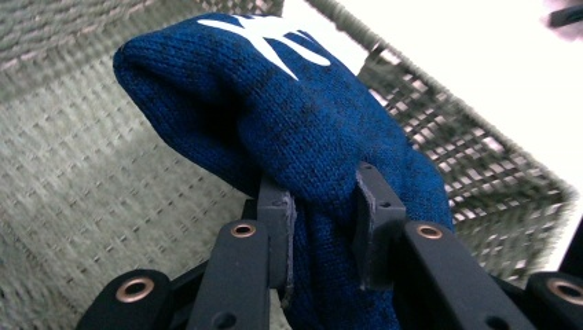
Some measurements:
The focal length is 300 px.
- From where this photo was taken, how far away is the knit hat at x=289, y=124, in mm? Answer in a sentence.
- From the lens, the knit hat at x=289, y=124 is about 86 millimetres away.
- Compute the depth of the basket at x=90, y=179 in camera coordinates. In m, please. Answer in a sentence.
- Along the camera's viewing axis, the basket at x=90, y=179 is 0.241 metres out.
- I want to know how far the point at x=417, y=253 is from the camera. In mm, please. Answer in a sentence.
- The point at x=417, y=253 has a depth from the camera of 63 millimetres.
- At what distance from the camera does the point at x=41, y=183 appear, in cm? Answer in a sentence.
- From the lens, the point at x=41, y=183 is about 23.4 centimetres away.
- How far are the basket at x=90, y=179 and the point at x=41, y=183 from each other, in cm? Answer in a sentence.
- distance from the basket at x=90, y=179 to the point at x=41, y=183 is roughly 3.4 centimetres
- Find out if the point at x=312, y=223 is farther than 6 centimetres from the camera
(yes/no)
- Yes
